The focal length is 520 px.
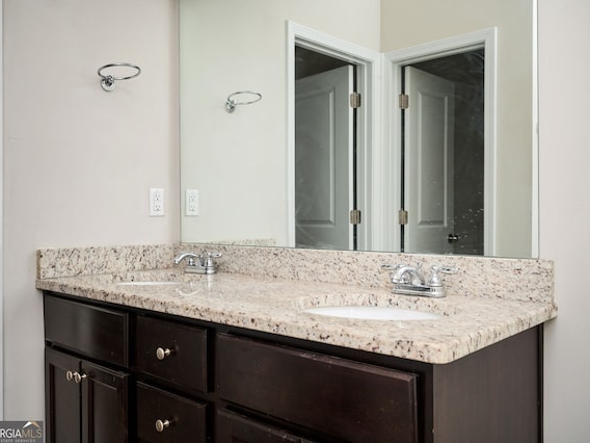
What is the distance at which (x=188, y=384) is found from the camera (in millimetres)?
1266

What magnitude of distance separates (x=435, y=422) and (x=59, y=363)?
1.35 m

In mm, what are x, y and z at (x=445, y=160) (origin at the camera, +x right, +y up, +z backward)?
(413, 167, -1410)

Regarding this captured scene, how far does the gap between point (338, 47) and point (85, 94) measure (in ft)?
3.04

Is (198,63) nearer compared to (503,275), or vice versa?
(503,275)

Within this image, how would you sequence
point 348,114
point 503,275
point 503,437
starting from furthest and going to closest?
point 348,114, point 503,275, point 503,437

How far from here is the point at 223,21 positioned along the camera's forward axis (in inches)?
81.3

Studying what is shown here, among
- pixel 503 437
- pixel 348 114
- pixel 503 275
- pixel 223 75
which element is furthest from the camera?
pixel 223 75

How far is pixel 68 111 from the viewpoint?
1.84m

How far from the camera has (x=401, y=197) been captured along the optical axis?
149 centimetres

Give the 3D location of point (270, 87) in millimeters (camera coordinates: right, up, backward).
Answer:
(-88, 485, -1882)

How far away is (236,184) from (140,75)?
22.5 inches

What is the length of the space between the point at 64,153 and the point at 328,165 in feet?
3.04

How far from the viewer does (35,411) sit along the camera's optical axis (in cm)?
179

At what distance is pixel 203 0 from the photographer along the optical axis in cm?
212

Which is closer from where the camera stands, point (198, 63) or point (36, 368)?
point (36, 368)

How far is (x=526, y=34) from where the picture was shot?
1.26 meters

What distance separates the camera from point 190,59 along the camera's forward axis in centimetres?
215

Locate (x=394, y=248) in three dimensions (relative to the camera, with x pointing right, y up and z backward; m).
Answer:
(0.29, -0.08, -1.50)

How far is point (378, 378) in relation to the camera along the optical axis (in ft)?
2.91

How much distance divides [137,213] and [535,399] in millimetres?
1520

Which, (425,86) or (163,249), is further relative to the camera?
(163,249)

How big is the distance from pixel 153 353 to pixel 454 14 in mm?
1220
